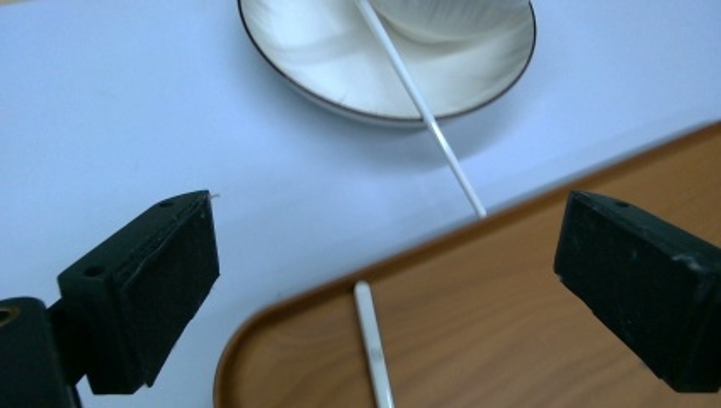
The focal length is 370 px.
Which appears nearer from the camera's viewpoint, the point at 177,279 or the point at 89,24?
the point at 177,279

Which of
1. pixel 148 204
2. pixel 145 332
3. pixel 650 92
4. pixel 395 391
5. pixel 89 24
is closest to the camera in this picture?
pixel 145 332

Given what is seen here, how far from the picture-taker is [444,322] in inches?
6.90

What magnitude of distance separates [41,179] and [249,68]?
0.122m

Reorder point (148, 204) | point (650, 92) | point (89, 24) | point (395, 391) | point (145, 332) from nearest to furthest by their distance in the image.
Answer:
point (145, 332) → point (395, 391) → point (148, 204) → point (89, 24) → point (650, 92)

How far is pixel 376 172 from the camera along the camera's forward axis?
0.205 meters

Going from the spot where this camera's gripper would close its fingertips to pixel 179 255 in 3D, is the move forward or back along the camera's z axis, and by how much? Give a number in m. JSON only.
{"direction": "back", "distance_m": 0.035}

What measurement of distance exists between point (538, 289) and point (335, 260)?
104 millimetres

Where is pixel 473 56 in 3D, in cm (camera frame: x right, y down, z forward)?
(7.4, -9.5, 23.8)

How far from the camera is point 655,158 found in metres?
0.228

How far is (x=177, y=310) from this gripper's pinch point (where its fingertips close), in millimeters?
62

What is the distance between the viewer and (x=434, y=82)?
0.752 feet

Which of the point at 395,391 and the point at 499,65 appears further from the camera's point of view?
the point at 499,65

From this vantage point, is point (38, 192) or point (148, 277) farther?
point (38, 192)

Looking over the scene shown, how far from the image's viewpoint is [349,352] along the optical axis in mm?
164

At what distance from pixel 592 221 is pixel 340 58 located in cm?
18.3

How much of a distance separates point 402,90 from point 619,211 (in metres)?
0.164

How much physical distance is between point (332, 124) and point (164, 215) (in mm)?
144

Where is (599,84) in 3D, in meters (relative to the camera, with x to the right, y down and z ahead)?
(0.168, -0.083, 0.254)

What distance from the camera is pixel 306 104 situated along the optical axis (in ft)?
0.714

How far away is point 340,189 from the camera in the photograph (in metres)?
0.198

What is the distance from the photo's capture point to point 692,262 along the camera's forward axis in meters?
0.061

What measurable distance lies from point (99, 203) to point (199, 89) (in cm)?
8.3

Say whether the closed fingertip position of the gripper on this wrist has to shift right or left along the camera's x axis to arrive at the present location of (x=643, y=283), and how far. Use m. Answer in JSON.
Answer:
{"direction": "right", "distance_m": 0.044}

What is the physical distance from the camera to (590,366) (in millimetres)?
176

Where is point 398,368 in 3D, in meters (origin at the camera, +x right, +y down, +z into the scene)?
(0.018, 0.074, 0.165)

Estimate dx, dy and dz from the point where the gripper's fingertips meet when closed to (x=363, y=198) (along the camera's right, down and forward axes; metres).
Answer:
(-0.008, -0.009, 0.086)
